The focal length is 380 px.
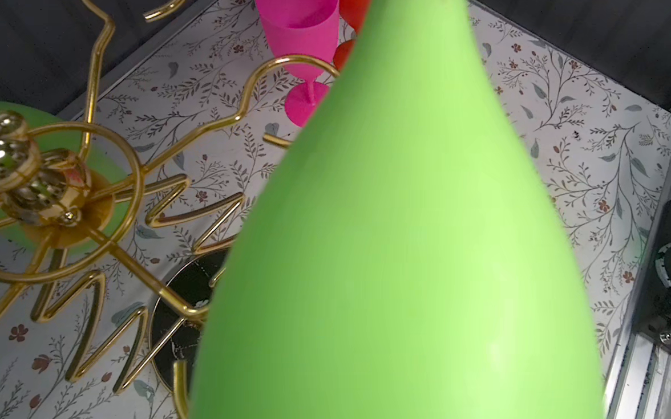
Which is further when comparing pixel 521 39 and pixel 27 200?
pixel 521 39

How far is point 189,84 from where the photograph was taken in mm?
560

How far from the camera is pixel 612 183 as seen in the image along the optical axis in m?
0.489

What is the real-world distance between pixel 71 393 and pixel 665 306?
0.659 m

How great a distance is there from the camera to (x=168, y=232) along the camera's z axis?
480 mm

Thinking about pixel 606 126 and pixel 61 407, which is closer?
pixel 61 407

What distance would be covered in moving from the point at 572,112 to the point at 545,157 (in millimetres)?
96

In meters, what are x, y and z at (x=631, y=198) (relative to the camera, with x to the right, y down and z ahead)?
(0.415, -0.014, 0.481)

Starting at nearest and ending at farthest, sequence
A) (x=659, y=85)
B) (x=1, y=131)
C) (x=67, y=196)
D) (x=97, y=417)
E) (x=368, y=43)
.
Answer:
(x=368, y=43)
(x=1, y=131)
(x=67, y=196)
(x=97, y=417)
(x=659, y=85)

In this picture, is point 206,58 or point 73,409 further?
point 206,58

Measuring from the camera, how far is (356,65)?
0.064 meters

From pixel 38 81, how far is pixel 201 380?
59.8 cm

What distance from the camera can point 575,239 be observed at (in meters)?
0.463

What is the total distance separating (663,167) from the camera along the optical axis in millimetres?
498

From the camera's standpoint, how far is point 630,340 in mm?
416

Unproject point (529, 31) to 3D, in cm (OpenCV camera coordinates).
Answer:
(32.6, -27.9, 59.7)

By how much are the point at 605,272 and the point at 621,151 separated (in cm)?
18.4

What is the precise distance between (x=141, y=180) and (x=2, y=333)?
1.251ft

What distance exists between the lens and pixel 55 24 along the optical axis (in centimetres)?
50.7

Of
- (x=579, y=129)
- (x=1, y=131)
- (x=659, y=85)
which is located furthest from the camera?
(x=659, y=85)

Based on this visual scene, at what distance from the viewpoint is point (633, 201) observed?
47.9cm

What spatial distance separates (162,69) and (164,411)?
1.330 ft

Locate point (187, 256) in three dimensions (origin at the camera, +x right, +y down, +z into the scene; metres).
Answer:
(-0.164, 0.050, 0.469)
